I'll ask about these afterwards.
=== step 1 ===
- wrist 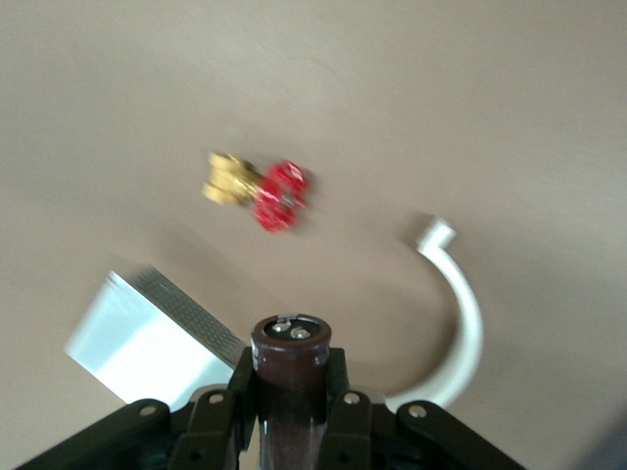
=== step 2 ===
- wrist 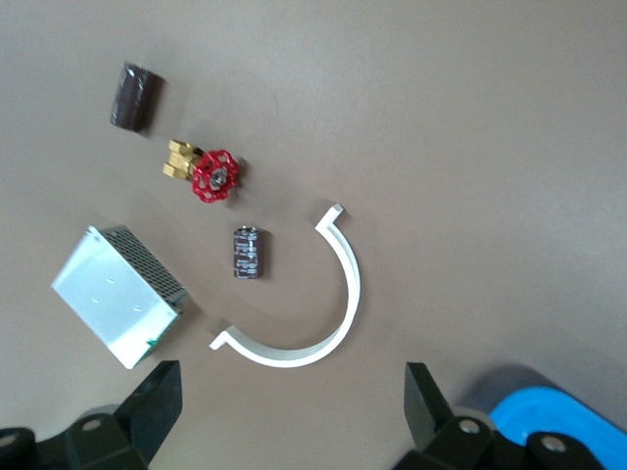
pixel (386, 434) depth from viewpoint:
391 millimetres
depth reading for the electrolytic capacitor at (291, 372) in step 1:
128 millimetres
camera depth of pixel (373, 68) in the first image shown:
268 millimetres
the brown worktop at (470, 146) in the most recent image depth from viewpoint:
321 millimetres
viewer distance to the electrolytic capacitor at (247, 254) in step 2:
365 millimetres
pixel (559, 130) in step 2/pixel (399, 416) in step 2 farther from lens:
pixel (399, 416) in step 2
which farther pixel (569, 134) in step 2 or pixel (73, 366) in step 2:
pixel (73, 366) in step 2
